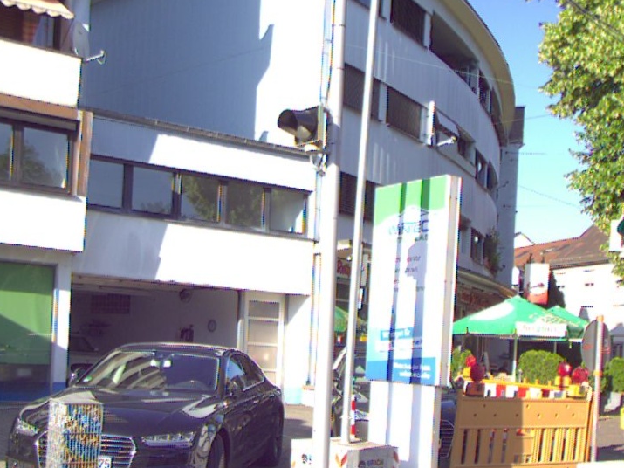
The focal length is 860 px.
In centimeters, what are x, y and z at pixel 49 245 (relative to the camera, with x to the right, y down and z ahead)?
(-542, 21, 1742)

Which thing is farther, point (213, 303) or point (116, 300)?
point (116, 300)

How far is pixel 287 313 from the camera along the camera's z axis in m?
21.5

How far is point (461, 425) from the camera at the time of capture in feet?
30.5

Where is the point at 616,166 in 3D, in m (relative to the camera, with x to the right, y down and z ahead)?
(2.56, -0.53, 7.73)

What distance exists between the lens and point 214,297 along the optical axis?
23.1 metres

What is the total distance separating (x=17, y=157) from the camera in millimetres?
20024

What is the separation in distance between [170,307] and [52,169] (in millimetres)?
7218

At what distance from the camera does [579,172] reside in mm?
17512

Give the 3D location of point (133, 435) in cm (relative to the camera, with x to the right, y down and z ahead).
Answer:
(-149, 159, 688)

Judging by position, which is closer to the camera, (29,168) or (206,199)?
(29,168)

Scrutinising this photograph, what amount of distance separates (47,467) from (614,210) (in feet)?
16.9

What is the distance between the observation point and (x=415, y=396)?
8145 mm

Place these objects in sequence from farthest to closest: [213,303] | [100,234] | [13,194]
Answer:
[213,303] > [100,234] > [13,194]

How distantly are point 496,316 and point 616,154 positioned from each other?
14.2 metres

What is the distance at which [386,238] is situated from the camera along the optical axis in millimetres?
8692

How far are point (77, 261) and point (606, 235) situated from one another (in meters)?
12.3

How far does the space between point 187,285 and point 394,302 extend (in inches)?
628

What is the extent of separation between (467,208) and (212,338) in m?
11.6

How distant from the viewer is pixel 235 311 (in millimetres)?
20616

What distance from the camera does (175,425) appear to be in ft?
23.4

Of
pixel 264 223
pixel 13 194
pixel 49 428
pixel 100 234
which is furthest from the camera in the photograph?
pixel 264 223

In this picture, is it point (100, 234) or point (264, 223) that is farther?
point (264, 223)
